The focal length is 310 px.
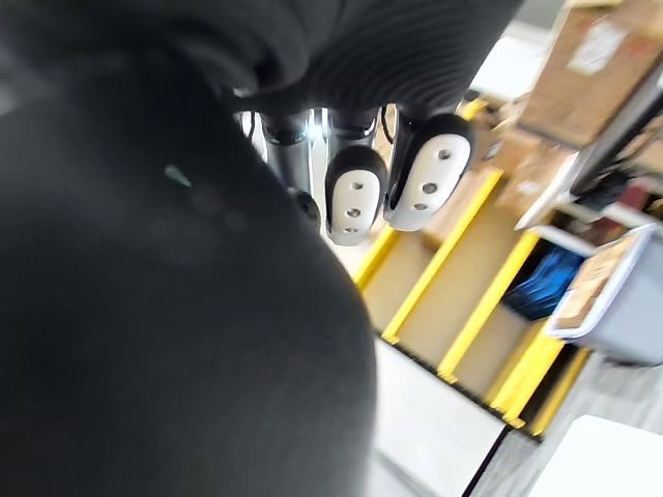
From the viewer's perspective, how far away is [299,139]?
0.346 feet

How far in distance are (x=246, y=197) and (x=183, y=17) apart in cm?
2.4

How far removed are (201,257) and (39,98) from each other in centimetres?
2.6

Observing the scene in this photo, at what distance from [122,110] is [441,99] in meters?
0.06

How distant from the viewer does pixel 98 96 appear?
39 millimetres

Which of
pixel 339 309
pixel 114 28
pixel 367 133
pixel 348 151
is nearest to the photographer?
pixel 114 28

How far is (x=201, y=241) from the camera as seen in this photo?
46 millimetres

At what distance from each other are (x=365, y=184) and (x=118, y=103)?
0.228 ft

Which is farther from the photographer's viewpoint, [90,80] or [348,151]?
[348,151]

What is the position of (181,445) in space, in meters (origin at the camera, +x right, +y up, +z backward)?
(-0.017, -0.022, -0.038)

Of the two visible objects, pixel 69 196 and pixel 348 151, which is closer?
pixel 69 196

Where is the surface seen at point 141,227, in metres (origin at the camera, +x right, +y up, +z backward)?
(-0.025, 0.004, -0.043)

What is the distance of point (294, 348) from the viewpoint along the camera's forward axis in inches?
1.96

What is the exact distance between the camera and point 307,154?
11.1 cm

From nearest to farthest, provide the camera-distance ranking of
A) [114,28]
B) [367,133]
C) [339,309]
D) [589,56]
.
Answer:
[114,28] → [339,309] → [367,133] → [589,56]

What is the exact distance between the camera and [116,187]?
41 mm

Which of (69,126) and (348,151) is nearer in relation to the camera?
(69,126)

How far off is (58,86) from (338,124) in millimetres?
85

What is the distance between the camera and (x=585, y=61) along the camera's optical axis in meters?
1.03

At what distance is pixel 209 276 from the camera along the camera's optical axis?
46 millimetres

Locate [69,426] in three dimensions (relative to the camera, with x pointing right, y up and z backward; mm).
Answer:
(-27, -18, -33)

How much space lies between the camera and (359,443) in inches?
2.22
